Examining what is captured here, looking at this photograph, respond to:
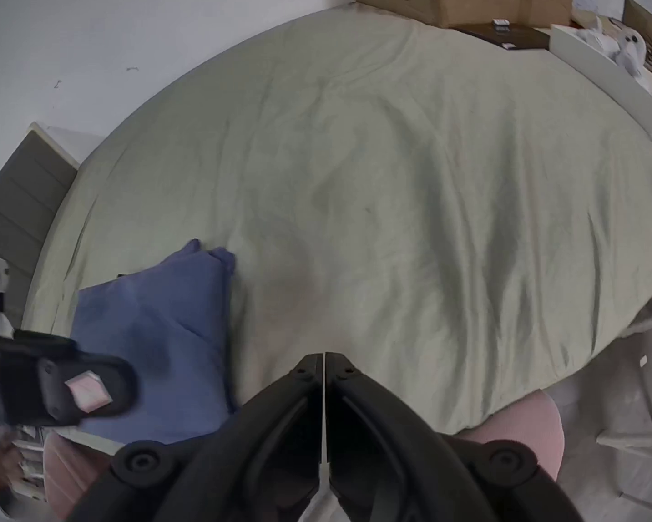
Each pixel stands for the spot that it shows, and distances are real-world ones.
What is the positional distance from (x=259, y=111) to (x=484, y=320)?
15.90 inches

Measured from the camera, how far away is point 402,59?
324 mm

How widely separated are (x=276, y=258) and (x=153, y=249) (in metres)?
0.193

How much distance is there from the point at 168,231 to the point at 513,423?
0.402 metres

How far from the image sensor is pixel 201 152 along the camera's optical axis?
0.353 m

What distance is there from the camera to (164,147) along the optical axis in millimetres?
425

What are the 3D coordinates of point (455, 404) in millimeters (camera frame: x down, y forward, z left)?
(95, 141, -86)

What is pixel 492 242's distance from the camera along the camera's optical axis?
0.575 ft

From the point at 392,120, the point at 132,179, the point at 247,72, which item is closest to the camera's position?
the point at 392,120

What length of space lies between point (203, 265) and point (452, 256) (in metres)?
0.207

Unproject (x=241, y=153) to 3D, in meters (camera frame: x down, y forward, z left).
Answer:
(-0.144, 0.314, 0.113)

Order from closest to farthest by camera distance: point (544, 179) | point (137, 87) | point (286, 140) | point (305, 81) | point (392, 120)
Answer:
point (544, 179)
point (392, 120)
point (286, 140)
point (305, 81)
point (137, 87)

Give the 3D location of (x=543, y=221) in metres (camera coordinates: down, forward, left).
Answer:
(-0.031, 0.167, -0.184)

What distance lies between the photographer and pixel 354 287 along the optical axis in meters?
0.195

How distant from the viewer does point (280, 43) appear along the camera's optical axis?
1.756ft

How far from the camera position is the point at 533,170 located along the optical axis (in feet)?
0.613

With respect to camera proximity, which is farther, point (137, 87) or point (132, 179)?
point (137, 87)

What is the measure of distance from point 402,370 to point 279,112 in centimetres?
36.2

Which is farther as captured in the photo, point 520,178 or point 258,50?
point 258,50

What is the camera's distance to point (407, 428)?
5.8 centimetres

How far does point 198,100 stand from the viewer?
494 mm

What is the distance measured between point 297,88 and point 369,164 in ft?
0.771

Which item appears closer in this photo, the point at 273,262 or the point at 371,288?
the point at 371,288
